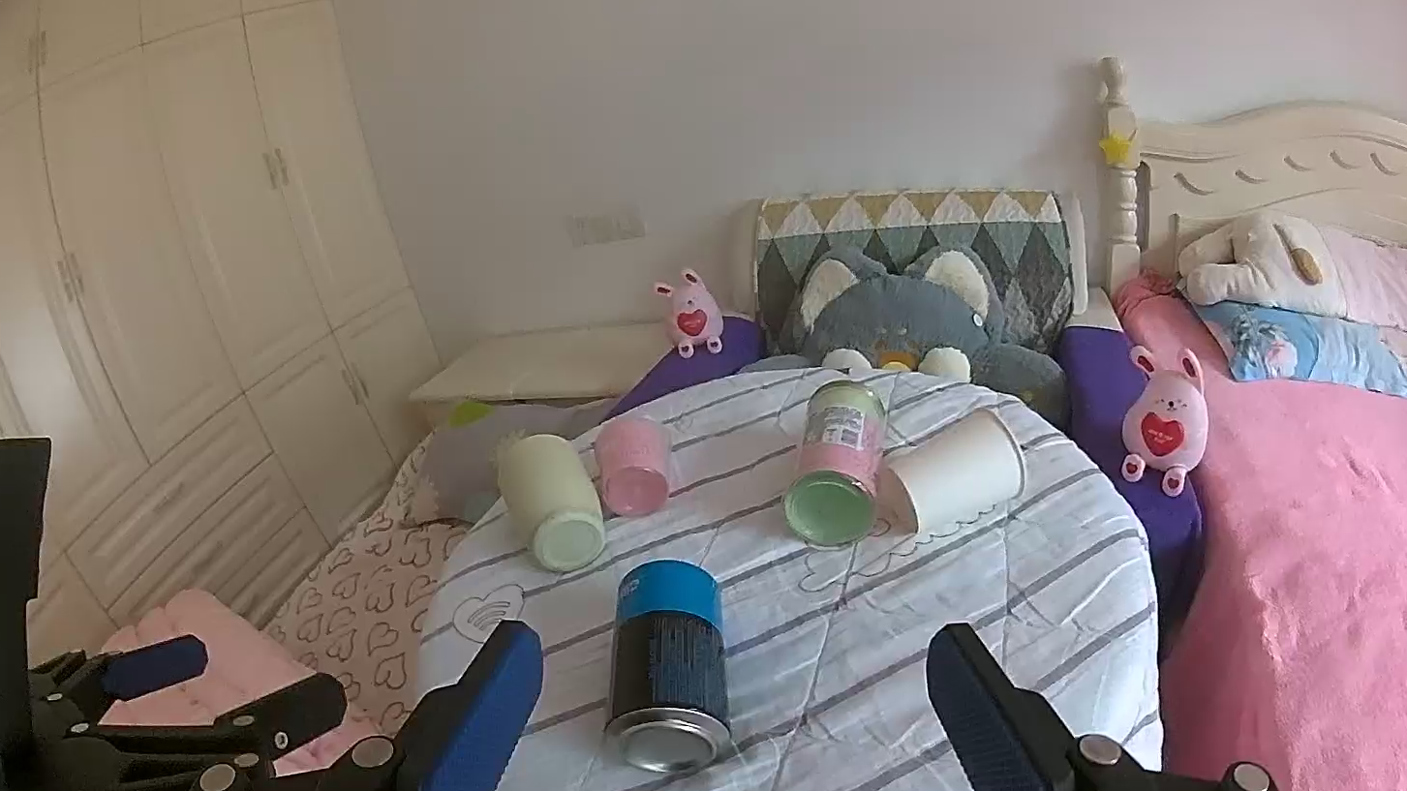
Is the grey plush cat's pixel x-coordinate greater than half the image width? yes
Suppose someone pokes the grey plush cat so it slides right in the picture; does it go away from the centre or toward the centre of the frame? away from the centre
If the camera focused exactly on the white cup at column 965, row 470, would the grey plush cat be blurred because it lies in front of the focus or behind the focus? behind the focus
